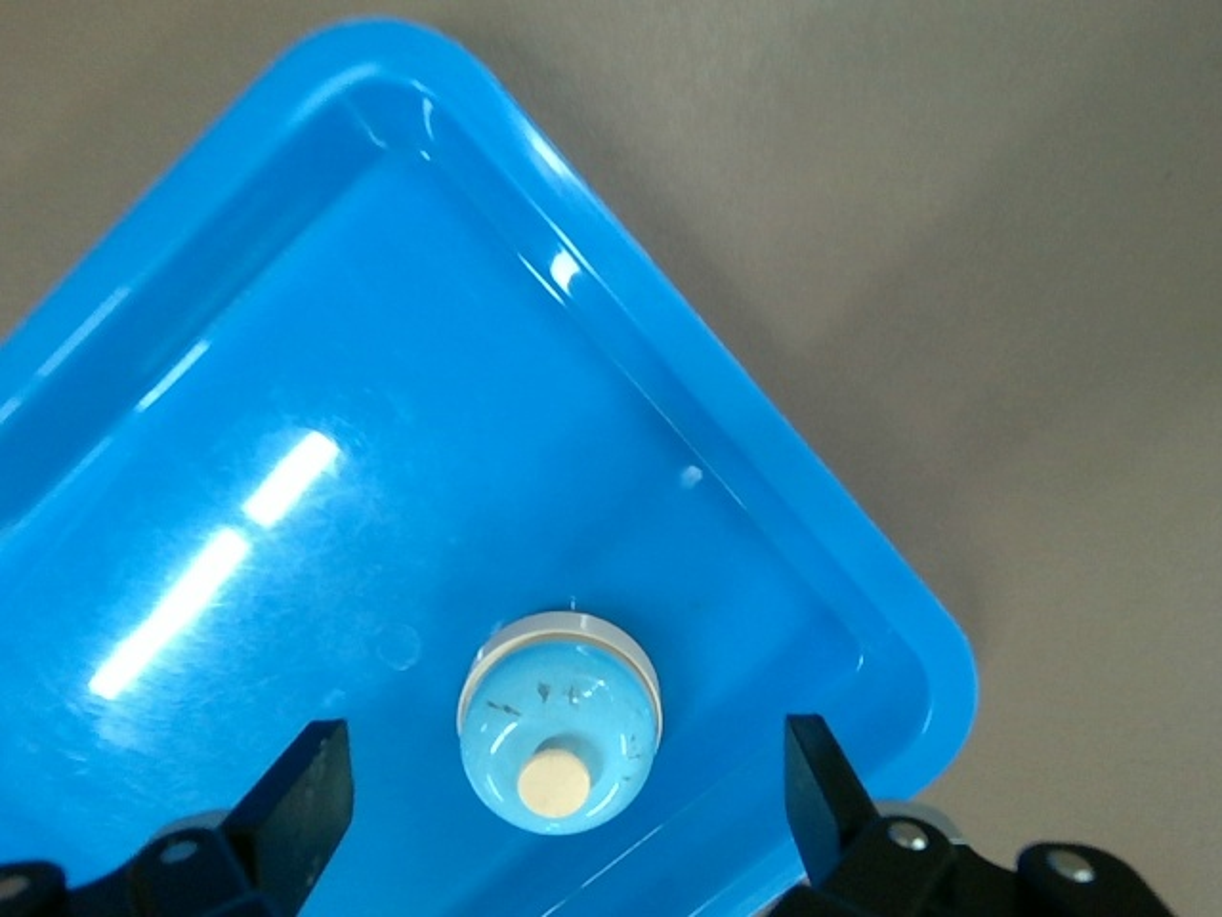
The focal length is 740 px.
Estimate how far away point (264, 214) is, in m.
0.19
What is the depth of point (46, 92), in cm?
20.8
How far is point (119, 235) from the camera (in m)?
0.18
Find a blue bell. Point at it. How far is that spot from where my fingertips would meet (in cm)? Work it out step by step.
Where the fingertips would meet: at (566, 730), depth ≈ 16.4 cm
Blue bell: at (558, 721), depth ≈ 20.7 cm
Ahead = object depth − fingertip depth = 20.7 − 16.4 = 4.3 cm
Right of the fingertips ≈ -0.5 cm
Down from the fingertips ≈ 1.3 cm
Distance = √(ahead² + right² + down²) = √(4.3² + (-0.5)² + 1.3²) = 4.5 cm
